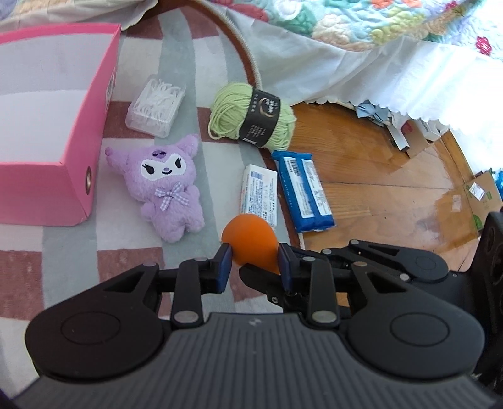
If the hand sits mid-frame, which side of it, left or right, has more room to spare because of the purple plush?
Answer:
right
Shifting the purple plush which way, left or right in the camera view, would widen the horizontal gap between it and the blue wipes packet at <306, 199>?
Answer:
left
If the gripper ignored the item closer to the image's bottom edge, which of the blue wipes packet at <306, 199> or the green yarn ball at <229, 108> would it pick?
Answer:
the green yarn ball
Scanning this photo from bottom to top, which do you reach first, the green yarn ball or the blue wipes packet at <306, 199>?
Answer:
the blue wipes packet
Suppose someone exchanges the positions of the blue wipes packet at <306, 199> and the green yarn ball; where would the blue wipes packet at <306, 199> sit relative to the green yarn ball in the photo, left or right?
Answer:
left
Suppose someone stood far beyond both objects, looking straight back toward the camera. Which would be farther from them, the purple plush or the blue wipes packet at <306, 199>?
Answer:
the purple plush
